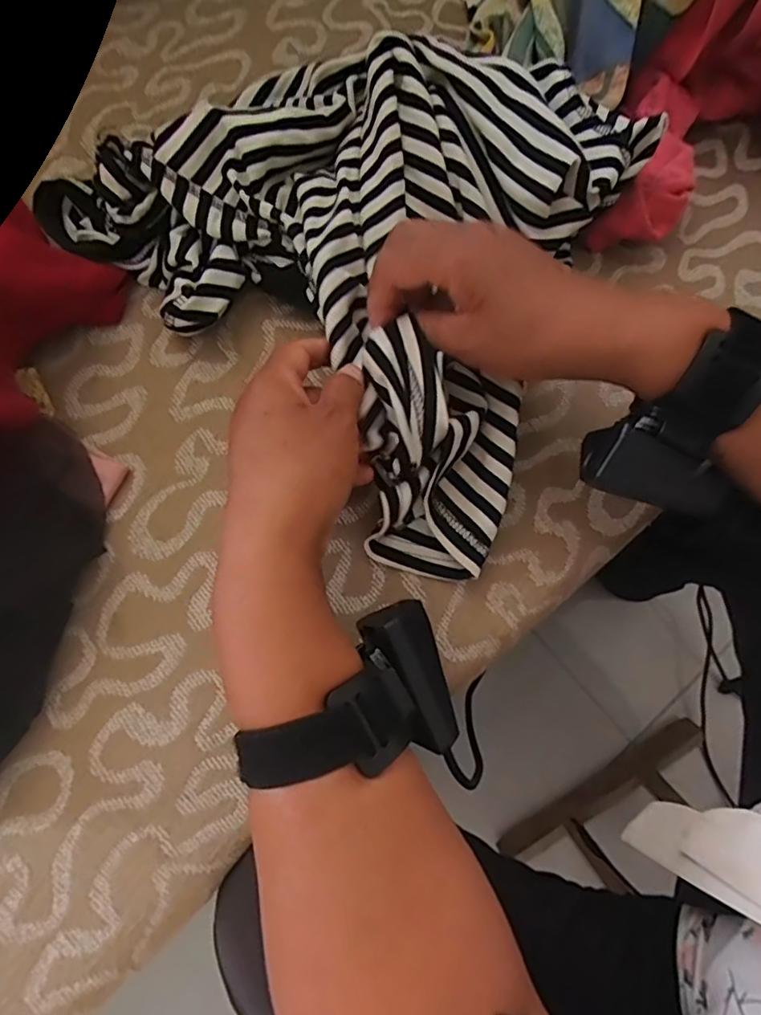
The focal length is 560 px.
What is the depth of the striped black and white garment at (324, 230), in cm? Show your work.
Opposite edges: (33, 192), (520, 396)
True size: about 33.8 cm
Size in the image = sqrt((520 - 33)^2 + (396 - 192)^2) = 528 px
Depth = focal length * true size / size in the image = 560 * 33.8 / 528 = 35.8 cm
